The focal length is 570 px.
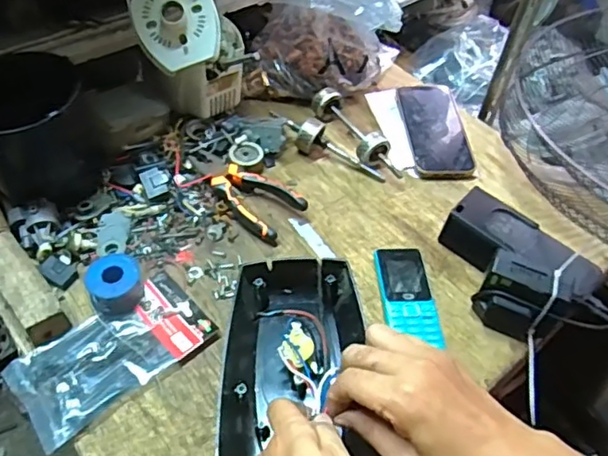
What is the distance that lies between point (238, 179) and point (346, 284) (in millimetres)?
235

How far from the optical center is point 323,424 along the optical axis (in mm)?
394

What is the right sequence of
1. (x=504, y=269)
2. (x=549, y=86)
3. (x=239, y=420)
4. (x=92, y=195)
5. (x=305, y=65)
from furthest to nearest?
(x=549, y=86) > (x=305, y=65) > (x=92, y=195) > (x=504, y=269) > (x=239, y=420)

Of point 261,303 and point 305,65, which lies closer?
point 261,303

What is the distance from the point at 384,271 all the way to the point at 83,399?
0.32 m

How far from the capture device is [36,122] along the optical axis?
53.6cm

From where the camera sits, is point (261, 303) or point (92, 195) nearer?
point (261, 303)

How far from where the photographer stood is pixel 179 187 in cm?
67.8

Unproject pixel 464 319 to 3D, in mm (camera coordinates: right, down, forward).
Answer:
(167, 95, 617)

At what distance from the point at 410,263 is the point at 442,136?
0.22 meters

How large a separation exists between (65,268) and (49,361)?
10.3 cm

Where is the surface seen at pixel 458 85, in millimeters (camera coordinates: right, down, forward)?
(263, -246, 975)

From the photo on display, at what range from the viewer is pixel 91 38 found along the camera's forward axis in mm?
758

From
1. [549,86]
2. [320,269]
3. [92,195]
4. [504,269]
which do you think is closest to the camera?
[320,269]

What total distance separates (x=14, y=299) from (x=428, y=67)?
755 mm

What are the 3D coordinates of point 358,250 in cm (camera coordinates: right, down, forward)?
(6.2, 2.4, 66.0)

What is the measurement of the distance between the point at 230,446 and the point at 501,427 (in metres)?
0.18

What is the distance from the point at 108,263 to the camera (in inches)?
23.08

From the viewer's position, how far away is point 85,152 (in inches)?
25.13

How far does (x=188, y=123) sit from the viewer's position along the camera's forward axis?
2.448ft

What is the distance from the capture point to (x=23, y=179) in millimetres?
591

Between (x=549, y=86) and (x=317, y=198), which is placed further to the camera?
(x=549, y=86)

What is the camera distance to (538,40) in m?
1.02
